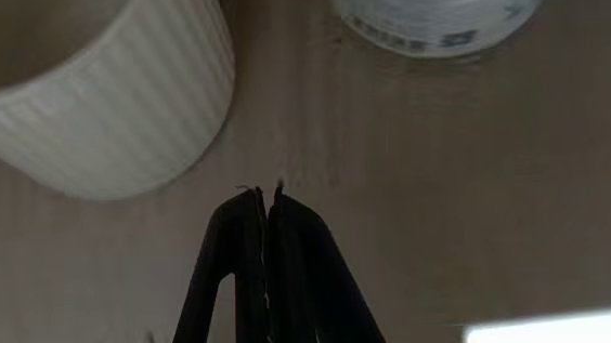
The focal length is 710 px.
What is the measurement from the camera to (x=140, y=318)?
0.764 feet

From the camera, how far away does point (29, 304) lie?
239mm

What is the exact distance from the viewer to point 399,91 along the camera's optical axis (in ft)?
0.814

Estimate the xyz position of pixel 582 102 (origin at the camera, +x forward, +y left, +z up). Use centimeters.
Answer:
(24.0, -8.6, 2.1)

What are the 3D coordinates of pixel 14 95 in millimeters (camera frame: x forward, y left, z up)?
(160, 68, 18)

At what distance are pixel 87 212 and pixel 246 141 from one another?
6.3cm

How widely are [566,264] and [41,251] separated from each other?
0.175 meters

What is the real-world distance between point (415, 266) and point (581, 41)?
9.1cm

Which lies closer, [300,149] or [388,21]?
[388,21]

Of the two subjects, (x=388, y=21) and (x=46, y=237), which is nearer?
(x=388, y=21)

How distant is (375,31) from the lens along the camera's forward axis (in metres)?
0.219

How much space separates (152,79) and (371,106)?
0.087 m

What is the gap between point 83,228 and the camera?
24.5 cm

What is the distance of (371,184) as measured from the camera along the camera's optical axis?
23.9 centimetres

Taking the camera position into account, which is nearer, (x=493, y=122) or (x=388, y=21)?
(x=388, y=21)

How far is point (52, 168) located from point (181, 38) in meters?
0.059

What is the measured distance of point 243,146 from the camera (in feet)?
0.813

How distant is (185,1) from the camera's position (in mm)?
188

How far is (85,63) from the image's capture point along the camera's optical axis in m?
0.162

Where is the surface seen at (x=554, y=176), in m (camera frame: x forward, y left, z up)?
(0.234, -0.076, -0.002)

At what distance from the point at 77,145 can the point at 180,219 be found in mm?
58
